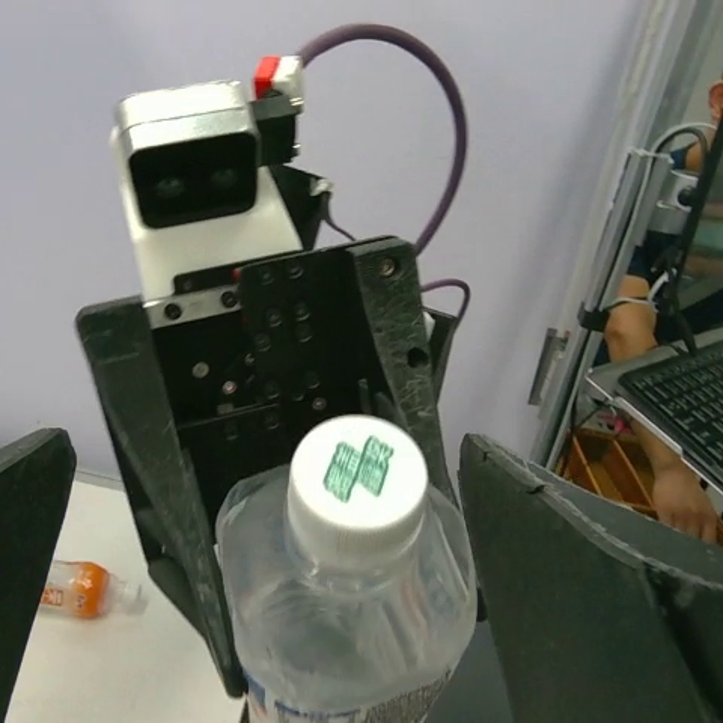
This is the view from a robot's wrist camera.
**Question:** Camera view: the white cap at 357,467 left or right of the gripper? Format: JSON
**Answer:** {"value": "right"}

